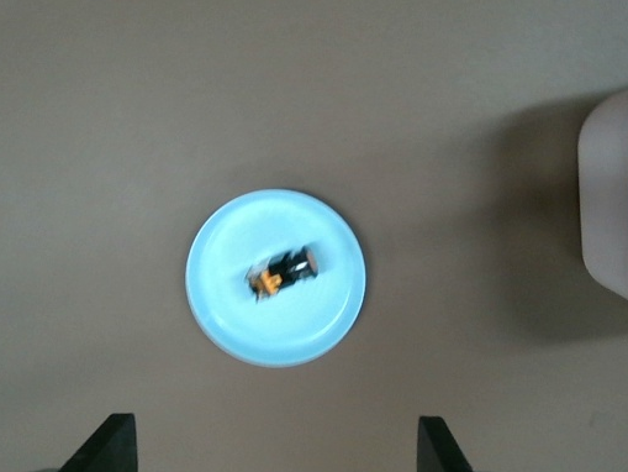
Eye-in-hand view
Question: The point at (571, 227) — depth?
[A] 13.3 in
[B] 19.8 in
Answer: B

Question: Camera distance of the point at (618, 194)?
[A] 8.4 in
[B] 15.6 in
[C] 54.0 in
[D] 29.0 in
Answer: B

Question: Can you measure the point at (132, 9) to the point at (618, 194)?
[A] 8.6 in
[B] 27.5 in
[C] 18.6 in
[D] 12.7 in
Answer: C

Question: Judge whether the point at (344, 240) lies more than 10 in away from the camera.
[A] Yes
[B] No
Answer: A

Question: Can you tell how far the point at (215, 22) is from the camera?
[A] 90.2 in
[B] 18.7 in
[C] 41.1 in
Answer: B

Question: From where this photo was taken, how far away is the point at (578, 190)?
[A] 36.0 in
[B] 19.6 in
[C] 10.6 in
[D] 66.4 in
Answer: B

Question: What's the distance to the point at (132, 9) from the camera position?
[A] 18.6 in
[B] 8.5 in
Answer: A

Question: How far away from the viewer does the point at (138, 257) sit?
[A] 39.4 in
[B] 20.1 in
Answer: B

